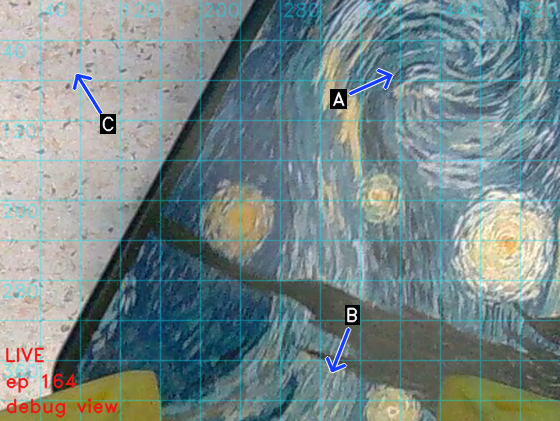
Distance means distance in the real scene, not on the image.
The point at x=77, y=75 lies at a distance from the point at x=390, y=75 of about twelve centimetres.
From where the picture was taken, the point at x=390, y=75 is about fourteen centimetres away.
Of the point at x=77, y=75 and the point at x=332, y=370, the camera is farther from the point at x=77, y=75.
